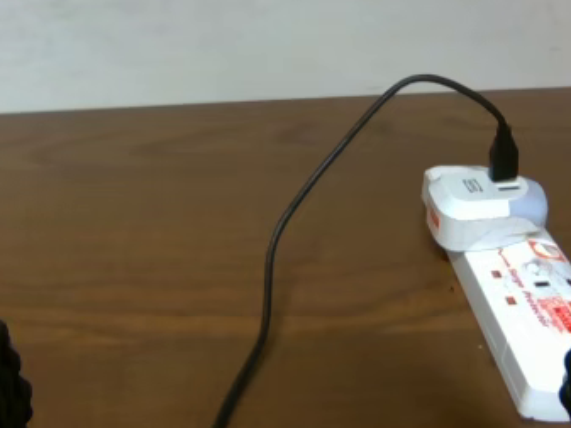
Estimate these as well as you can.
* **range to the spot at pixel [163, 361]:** 31 cm
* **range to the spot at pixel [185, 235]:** 41 cm
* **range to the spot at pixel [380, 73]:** 59 cm
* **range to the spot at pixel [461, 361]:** 30 cm
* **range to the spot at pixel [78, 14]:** 55 cm
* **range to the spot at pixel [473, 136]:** 51 cm
